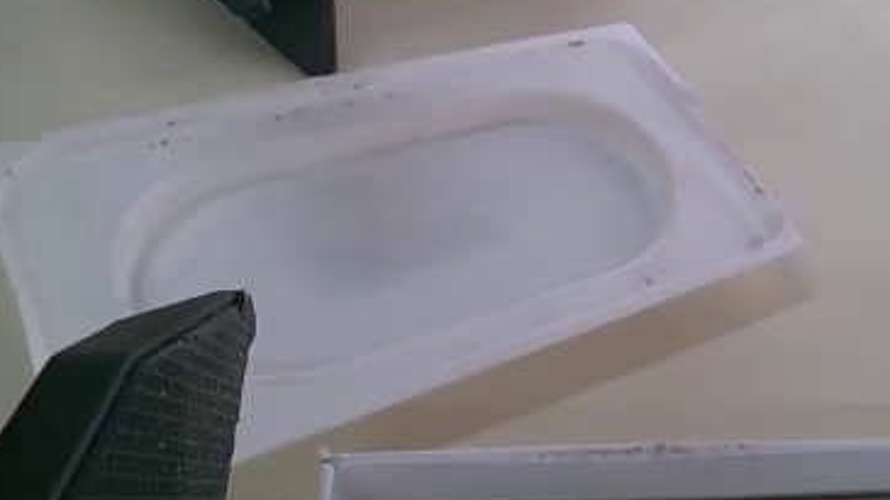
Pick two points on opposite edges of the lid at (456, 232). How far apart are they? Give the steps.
Actual size ≈ 17.3 cm
Edges: (25, 320), (747, 173)
Size in the image = √((747 − 25)² + (320 − 173)²) = 737 px
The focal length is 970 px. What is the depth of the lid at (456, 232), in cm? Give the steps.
Distance from the camera = focal length × actual size / size in the image = 970 × 17.3 / 737 = 22.8 cm
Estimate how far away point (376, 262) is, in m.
0.212
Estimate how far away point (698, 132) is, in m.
0.260
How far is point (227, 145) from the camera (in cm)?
22.3
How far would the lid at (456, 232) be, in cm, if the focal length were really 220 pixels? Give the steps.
Distance from the camera = focal length × actual size / size in the image = 220 × 17.3 / 737 = 5.2 cm
